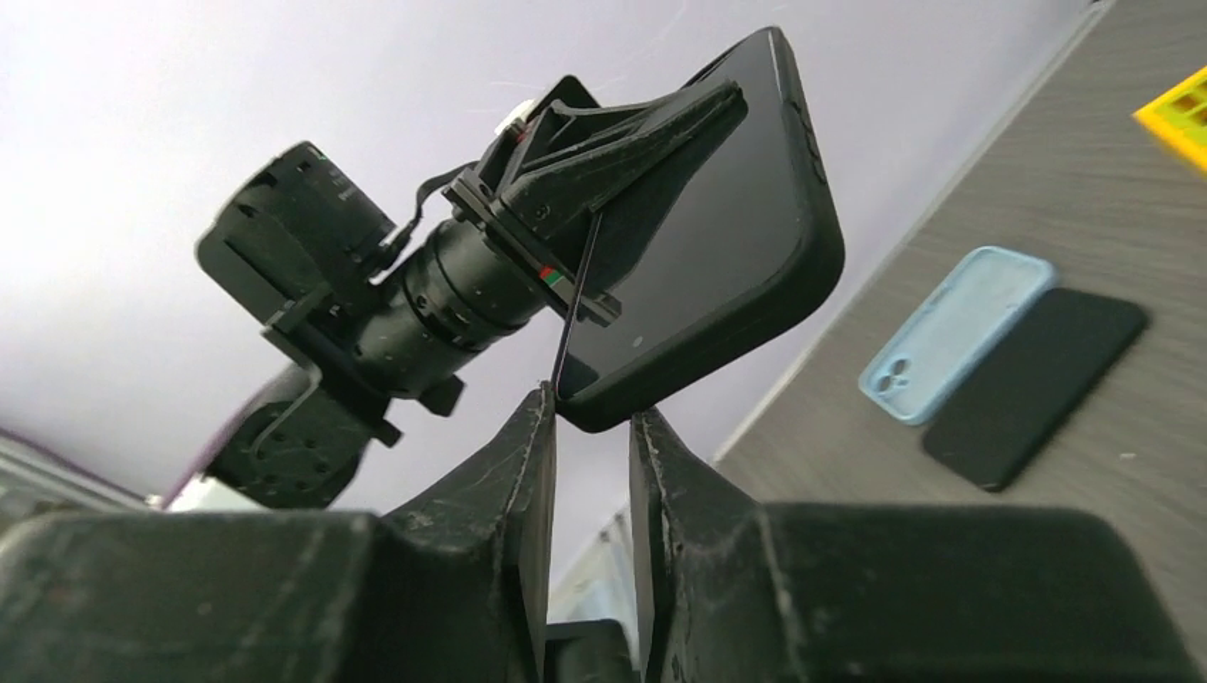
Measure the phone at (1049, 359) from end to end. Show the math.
Actual size ≈ 14.6 cm
Edges: (953, 470), (1105, 296)
Size in the image = √((1105 − 953)² + (470 − 296)²) = 231 px
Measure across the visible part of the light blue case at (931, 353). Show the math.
Actual size ≈ 15.5 cm
Edges: (882, 407), (1023, 255)
Size in the image = √((1023 − 882)² + (407 − 255)²) = 207 px
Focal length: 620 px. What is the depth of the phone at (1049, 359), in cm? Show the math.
Depth = focal length × actual size / size in the image = 620 × 14.6 / 231 = 39.2 cm
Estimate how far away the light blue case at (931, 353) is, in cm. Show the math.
Depth = focal length × actual size / size in the image = 620 × 15.5 / 207 = 46.4 cm
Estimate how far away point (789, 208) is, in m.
0.121
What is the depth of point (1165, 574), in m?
0.032
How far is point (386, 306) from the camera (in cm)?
27.3
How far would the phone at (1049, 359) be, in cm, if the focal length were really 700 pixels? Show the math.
Depth = focal length × actual size / size in the image = 700 × 14.6 / 231 = 44.2 cm
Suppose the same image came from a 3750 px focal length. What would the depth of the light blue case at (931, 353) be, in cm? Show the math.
Depth = focal length × actual size / size in the image = 3750 × 15.5 / 207 = 280.8 cm
